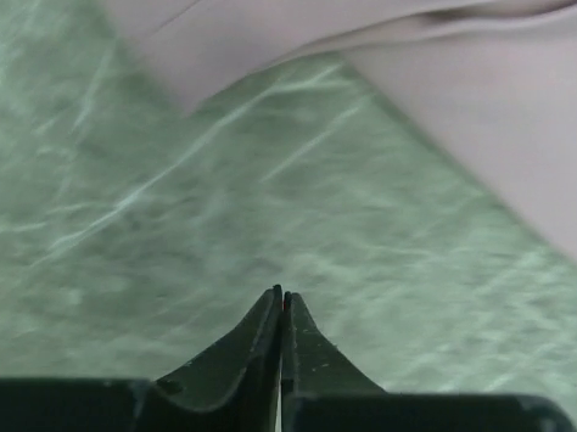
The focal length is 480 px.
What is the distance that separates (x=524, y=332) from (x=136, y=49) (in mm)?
306

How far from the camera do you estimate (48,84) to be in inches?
6.18

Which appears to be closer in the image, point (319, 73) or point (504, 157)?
point (319, 73)

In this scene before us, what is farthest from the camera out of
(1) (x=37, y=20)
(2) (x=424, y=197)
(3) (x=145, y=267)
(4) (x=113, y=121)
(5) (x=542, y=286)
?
(5) (x=542, y=286)

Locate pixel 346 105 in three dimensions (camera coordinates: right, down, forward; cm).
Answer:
(2.4, -4.5, 19.7)

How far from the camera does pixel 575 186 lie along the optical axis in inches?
10.73

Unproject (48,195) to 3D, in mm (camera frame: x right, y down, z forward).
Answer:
(-86, -7, 173)

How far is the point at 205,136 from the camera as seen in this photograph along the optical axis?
0.183 metres

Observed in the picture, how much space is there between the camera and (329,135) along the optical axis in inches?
7.93

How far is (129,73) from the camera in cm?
16.4

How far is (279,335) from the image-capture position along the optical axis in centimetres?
11.0

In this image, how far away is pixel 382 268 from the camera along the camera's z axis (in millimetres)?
248

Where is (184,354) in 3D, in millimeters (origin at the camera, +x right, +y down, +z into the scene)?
(-50, 67, 229)

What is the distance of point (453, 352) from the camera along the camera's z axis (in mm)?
307

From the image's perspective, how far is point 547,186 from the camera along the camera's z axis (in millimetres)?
264

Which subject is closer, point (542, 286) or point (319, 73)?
point (319, 73)

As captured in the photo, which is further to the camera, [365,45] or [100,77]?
[365,45]

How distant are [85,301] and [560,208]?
0.261 meters

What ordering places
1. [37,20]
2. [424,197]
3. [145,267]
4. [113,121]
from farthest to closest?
[424,197] → [145,267] → [113,121] → [37,20]

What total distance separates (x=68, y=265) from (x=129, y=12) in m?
0.097

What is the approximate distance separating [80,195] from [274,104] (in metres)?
0.080

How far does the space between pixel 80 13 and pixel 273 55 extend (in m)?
0.064

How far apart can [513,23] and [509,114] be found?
42mm
